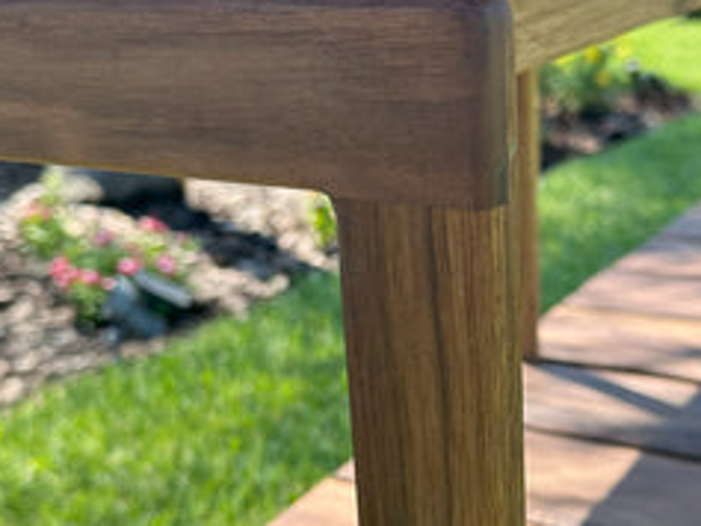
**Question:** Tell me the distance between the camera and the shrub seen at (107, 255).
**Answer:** 2.69 m

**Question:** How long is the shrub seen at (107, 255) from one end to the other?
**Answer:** 0.28 m

